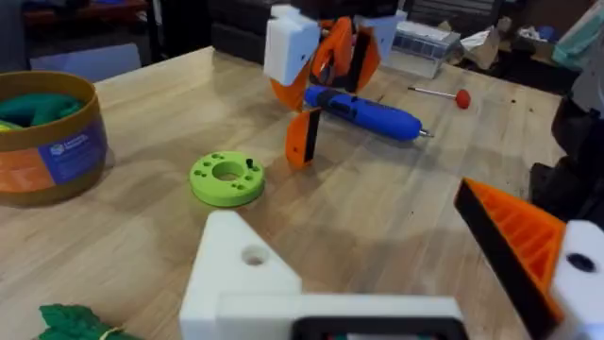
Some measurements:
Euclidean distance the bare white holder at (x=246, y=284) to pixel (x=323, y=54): 60 cm.
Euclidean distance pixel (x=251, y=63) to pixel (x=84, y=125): 46 cm.
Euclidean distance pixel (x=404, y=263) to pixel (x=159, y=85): 51 cm.
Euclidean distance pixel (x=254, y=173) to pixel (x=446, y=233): 24 cm.
